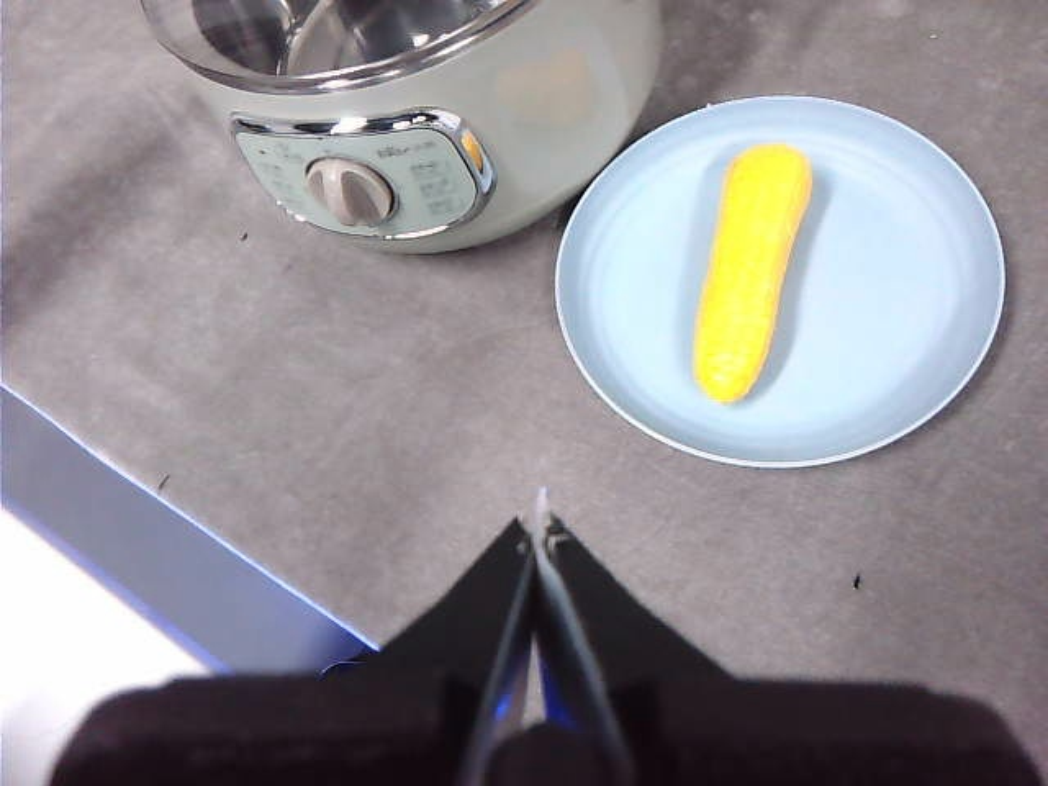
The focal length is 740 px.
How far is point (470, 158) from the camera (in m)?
0.33
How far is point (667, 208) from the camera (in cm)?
39.6
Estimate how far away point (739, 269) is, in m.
0.34
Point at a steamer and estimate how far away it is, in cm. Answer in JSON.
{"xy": [541, 131], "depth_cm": 34.5}
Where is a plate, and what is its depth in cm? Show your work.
Location: (919, 246)
Endpoints: (555, 282), (1004, 282)
Size in the image = 1004 - 555 = 449 px
Physical size ≈ 20.0 cm
Depth = focal length · physical size / size in the image = 740 · 20.0 / 449 = 33.0 cm
